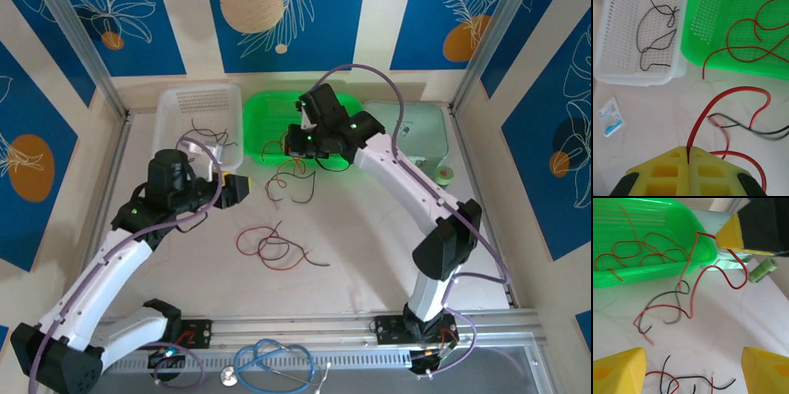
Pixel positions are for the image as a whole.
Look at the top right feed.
spatial distance point (x=653, y=113) to the small packet seen at (x=610, y=116) = 17 cm
depth separation point (x=669, y=97) to the small packet seen at (x=610, y=116) = 9 cm
range to point (x=606, y=43) = 43 cm
point (x=653, y=113) distance from lens = 44 cm
depth reading for point (x=670, y=152) = 8 cm
distance from point (x=606, y=43) to point (x=670, y=152) = 44 cm
direct distance point (x=663, y=65)–point (x=606, y=84) = 25 cm
